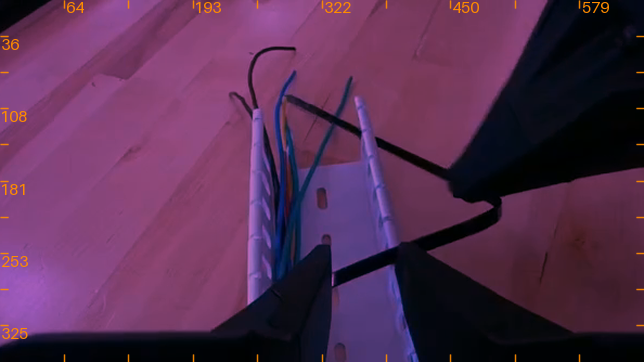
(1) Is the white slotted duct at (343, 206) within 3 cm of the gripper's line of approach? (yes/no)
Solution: Yes.
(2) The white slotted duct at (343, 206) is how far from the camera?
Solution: 18.8 cm.
